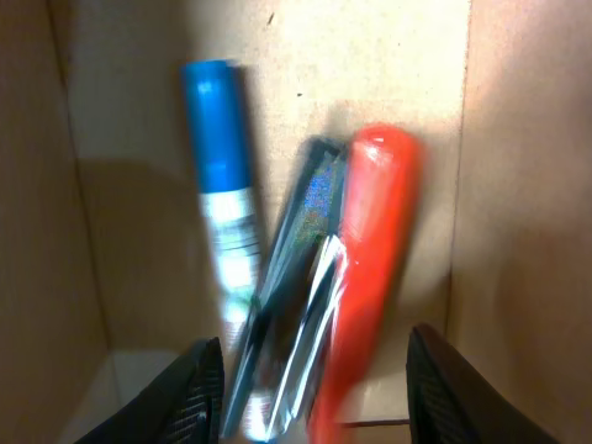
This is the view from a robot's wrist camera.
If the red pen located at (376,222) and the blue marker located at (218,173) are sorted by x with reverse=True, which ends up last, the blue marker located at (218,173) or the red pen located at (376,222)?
the blue marker
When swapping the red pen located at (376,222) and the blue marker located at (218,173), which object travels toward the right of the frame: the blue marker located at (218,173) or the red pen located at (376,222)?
the blue marker
